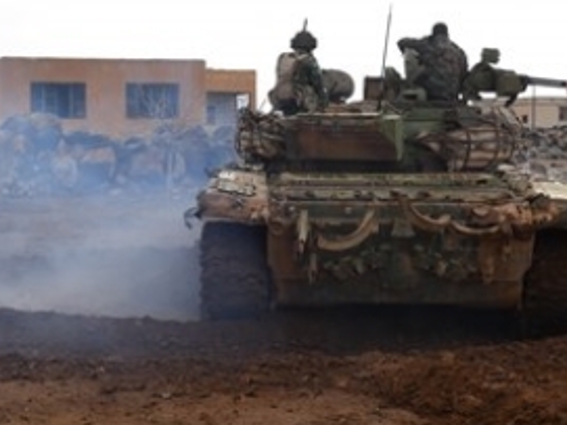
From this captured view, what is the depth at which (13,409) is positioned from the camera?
7591 mm

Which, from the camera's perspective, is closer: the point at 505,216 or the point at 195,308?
the point at 505,216

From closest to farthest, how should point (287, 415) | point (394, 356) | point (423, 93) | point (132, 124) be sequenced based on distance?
point (287, 415) < point (394, 356) < point (423, 93) < point (132, 124)

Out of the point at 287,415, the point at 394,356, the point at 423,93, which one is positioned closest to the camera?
the point at 287,415

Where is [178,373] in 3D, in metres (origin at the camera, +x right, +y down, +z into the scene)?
(-0.63, 0.97, 8.60)

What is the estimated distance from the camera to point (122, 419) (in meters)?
7.33

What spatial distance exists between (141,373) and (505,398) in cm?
229

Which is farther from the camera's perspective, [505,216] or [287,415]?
[505,216]

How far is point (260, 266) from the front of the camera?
10098mm

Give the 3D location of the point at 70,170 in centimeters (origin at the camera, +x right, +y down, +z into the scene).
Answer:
(-392, -77, 2609)

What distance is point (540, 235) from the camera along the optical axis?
32.8 feet

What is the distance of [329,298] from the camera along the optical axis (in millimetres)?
9909

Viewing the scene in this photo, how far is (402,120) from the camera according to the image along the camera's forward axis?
1096cm

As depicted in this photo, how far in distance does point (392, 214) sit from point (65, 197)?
16.7 metres

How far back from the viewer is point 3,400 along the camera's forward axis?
7.82 metres

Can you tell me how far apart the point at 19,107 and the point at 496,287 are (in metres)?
28.7

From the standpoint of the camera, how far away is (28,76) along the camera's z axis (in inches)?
1462

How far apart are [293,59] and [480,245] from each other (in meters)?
2.91

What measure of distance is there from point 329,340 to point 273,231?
100cm

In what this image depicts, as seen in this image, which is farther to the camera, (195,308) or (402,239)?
(195,308)

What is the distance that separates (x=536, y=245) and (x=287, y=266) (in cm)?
177

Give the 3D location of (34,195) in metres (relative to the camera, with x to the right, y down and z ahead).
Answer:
(-4.48, -0.30, 25.62)

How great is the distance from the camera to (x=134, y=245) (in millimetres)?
16800
